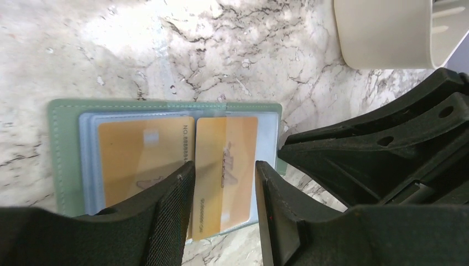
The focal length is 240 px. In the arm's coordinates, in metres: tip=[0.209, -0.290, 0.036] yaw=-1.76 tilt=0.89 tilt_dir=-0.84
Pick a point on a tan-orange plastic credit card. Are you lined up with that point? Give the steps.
Tan-orange plastic credit card: at (227, 134)
Spot straight below the gripper: (210, 159)
Gap right in the image ≈ 0.013 m
Gap up in the image ≈ 0.016 m
Image right, in the arm's axes = (cos(yaw), sin(yaw)) = (cos(-1.76), sin(-1.76)) = (-0.188, -0.982)
Image up, in the arm's axes = (-sin(yaw), cos(yaw)) = (0.982, -0.188)
Move = gap right · image right + gap up · image up = 0.013 · (-0.188, -0.982) + 0.016 · (0.982, -0.188) = (0.013, -0.016) m
Target = tip + move = (0.209, -0.290) + (0.013, -0.016) = (0.222, -0.306) m
Distance to move = √(0.013² + (-0.016)²) = 0.021 m
Lined up (within 0.02 m)? 0.021 ≥ 0.02, so no
